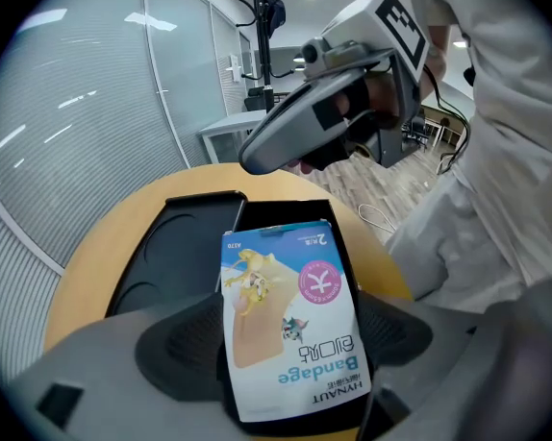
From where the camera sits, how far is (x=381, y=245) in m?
0.193

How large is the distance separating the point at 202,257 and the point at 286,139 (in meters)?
0.135

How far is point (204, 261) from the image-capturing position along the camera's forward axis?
139 mm

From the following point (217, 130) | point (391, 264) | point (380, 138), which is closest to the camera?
point (380, 138)

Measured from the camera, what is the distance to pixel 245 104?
2.126m

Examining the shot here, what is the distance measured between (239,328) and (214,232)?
0.117 m

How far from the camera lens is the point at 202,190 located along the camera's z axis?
1.235 ft

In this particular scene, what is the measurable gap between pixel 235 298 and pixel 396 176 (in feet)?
6.923

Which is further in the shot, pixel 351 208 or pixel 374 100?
pixel 351 208

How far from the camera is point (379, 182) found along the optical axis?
138.2 cm

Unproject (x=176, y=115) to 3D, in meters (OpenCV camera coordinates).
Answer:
(-0.789, -0.816, 0.883)

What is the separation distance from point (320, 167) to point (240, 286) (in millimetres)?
132

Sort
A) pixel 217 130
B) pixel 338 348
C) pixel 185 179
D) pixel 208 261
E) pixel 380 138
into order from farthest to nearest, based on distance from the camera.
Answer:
pixel 217 130
pixel 185 179
pixel 208 261
pixel 380 138
pixel 338 348

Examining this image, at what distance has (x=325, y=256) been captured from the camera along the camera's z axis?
8.9cm

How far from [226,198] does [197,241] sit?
7.3cm

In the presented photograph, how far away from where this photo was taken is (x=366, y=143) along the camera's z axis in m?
0.105

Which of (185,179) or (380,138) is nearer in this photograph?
(380,138)

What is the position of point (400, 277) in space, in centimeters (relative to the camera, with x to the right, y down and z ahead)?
(17.2, 7.9, 15.2)

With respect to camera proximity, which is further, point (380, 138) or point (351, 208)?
point (351, 208)

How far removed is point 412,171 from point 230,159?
2.507 metres

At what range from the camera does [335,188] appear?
1.408 metres

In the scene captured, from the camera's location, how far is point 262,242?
3.84 inches

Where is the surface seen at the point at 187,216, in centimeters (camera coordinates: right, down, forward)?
(-12.6, -0.6, 19.0)
